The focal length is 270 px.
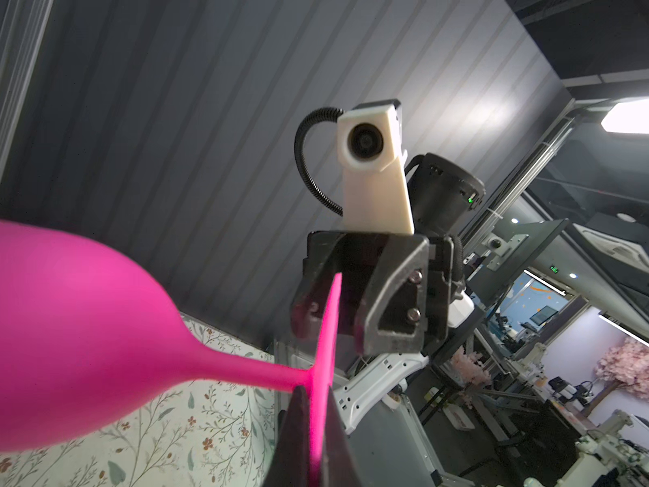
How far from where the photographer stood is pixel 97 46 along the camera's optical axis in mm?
486

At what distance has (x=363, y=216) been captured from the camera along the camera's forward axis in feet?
0.625

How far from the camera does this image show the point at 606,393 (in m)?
2.945

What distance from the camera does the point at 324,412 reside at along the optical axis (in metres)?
0.076

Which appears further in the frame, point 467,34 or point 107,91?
point 467,34

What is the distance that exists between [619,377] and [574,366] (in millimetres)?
399

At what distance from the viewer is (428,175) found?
0.784 ft

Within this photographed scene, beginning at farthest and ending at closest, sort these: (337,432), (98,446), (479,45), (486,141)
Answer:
(486,141) → (479,45) → (98,446) → (337,432)

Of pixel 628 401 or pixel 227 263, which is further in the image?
pixel 628 401

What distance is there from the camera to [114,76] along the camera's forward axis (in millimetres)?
506

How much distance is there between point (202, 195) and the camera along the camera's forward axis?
614 mm

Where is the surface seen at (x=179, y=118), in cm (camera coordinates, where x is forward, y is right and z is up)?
(55.0, -30.1, 24.2)

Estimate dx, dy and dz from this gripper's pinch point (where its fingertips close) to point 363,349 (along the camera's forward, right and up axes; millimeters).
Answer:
(24, 22, 9)

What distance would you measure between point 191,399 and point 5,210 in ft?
1.854

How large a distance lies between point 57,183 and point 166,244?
244 mm

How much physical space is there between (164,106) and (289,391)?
0.624m

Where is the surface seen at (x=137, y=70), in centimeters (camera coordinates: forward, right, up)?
(50.9, -36.4, 31.4)

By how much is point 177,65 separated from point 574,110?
0.896 meters

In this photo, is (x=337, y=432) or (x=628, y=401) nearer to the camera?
(x=337, y=432)

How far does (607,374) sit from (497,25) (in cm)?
384.9

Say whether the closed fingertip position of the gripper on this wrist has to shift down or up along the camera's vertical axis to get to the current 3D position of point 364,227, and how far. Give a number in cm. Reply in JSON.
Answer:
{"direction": "up", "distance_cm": 6.2}

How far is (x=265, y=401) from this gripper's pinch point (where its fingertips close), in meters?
0.598

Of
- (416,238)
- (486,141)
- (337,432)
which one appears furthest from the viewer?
(486,141)

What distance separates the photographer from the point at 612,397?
2.926 meters

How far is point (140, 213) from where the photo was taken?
605mm

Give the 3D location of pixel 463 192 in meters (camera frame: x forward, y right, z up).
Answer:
(0.231, 0.114, 0.039)

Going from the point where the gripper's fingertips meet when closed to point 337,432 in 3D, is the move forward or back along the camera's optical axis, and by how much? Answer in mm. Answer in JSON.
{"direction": "back", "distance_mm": 23}
